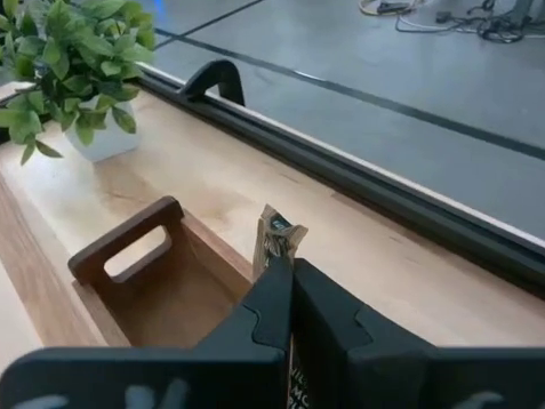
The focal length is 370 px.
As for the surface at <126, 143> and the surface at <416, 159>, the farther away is the surface at <416, 159>.
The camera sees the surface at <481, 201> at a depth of 1.46 meters.
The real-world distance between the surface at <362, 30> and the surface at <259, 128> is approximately 2.76 meters.
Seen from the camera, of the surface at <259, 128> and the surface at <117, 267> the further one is the surface at <259, 128>.
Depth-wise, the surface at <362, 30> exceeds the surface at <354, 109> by 0.72 meters.
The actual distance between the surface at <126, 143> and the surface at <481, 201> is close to 1.45 meters.
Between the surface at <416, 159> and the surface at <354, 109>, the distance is 0.51 meters.
